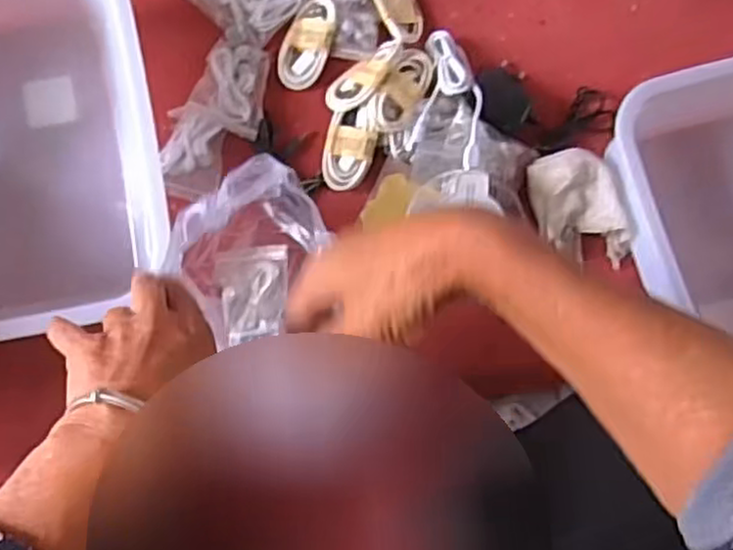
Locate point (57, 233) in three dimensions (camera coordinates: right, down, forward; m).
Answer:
(-0.248, -0.034, 0.544)

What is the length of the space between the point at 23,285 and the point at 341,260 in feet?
1.004

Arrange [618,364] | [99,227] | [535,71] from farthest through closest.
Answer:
[535,71], [99,227], [618,364]

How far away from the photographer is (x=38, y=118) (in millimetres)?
560

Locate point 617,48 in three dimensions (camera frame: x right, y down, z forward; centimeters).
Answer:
(22.0, -20.2, 67.1)

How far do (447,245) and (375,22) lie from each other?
0.357 meters

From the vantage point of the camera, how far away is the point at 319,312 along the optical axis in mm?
377

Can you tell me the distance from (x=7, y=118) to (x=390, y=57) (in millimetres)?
318

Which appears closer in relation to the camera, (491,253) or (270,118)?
(491,253)

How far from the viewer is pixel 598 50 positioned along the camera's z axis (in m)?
0.667

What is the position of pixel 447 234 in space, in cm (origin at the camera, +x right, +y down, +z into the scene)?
(3.5, -1.8, 32.0)

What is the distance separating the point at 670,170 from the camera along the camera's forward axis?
72.4 cm

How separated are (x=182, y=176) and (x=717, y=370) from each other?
416 millimetres

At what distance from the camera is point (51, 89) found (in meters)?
0.567

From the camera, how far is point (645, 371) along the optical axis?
294 mm

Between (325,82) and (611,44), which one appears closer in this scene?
(325,82)

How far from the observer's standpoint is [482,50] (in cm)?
65.7

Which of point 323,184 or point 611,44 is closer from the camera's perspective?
point 323,184

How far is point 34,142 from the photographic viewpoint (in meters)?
0.557

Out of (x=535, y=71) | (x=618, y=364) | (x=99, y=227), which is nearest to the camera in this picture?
(x=618, y=364)

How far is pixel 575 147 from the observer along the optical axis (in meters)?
0.628

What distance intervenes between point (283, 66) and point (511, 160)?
0.209 meters

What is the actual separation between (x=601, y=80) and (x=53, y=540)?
57.4cm
